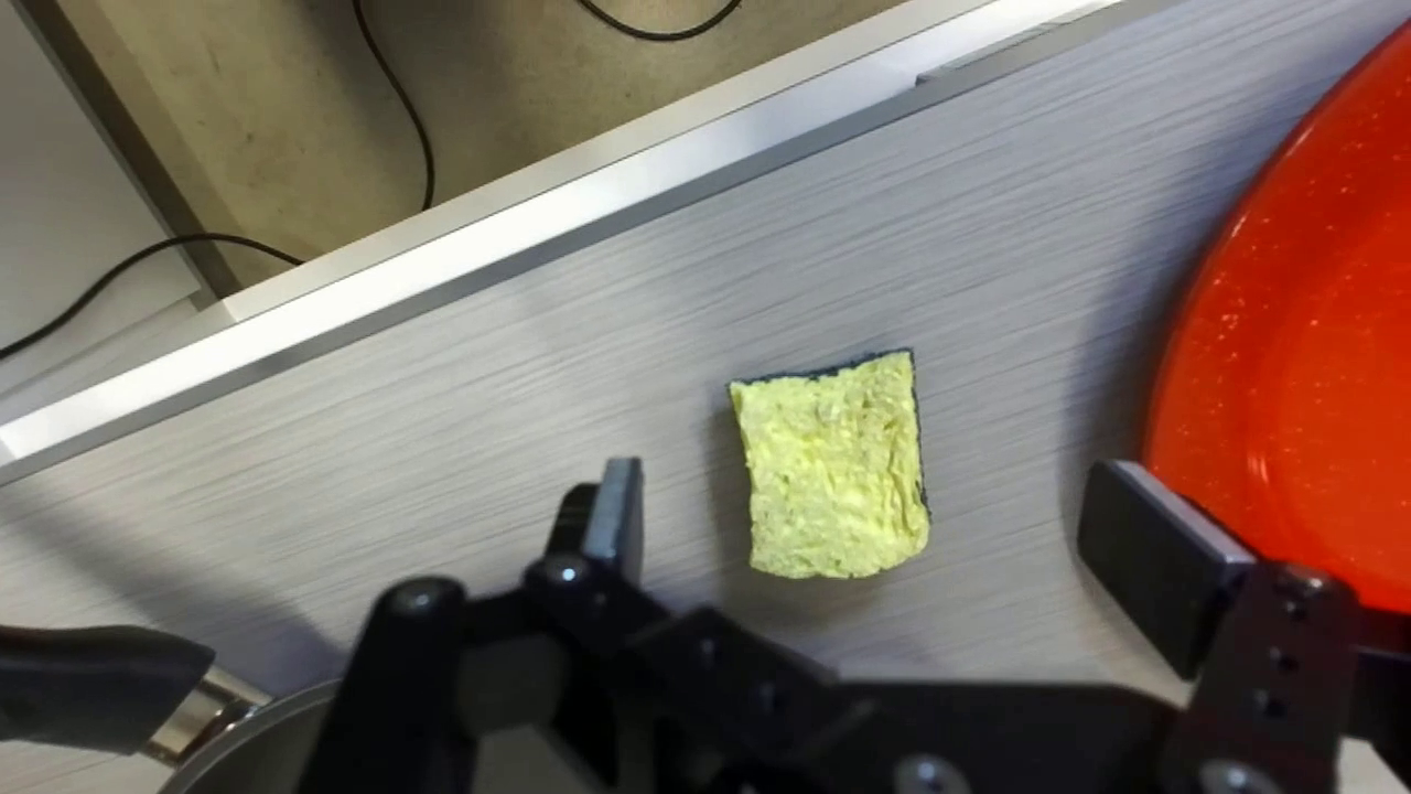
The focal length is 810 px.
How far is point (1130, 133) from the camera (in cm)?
20.9
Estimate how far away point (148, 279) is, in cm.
108.5
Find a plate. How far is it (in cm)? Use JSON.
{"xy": [1322, 398], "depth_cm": 23.6}
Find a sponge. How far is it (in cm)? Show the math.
Position in the image: (838, 475)
Endpoints: (820, 371), (846, 579)
Apparent span = √((846 − 820)² + (579 − 371)²) = 210 px
Physical span ≈ 6.3 cm
Depth = focal length × physical span ÷ apparent span = 810 × 6.3 ÷ 210 = 24.3 cm
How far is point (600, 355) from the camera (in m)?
0.237
